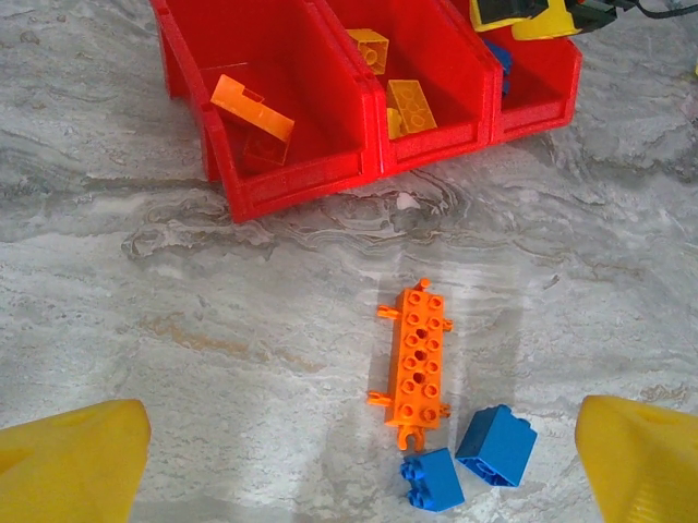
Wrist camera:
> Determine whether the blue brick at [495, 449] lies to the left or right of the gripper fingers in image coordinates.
right
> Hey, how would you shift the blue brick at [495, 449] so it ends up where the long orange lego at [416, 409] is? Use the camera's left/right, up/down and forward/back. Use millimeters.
left: 49, up: 23, forward: 10
